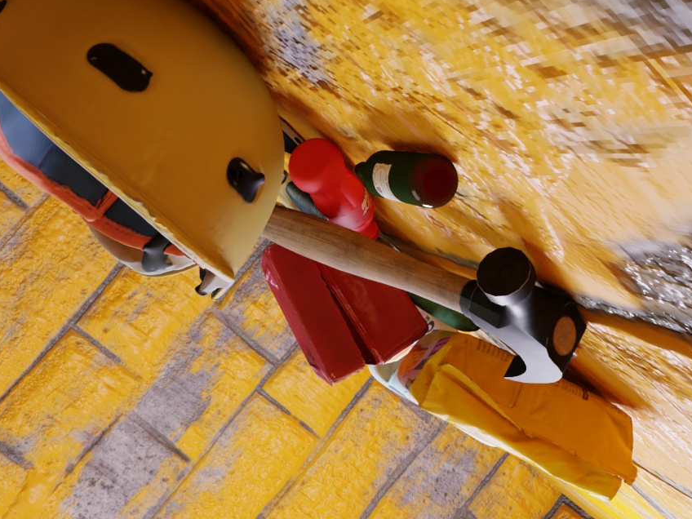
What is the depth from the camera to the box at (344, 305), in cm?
64.8
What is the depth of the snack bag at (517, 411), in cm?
61.3
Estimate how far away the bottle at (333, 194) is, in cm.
52.6
